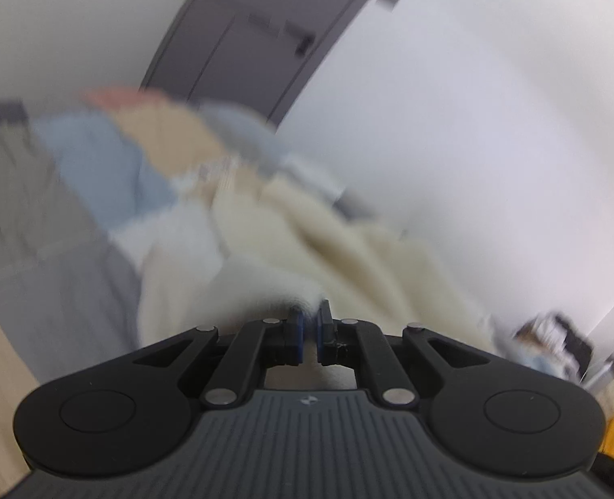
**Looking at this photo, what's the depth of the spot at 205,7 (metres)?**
Approximately 1.117 metres.

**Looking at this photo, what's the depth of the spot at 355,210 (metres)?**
Approximately 0.791 metres.

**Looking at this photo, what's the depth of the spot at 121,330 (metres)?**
Approximately 0.220 metres.

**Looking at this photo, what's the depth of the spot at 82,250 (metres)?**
Approximately 0.241 metres.

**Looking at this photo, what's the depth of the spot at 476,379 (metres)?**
Approximately 0.063 metres.

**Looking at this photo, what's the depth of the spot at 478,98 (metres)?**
Approximately 1.025 metres.

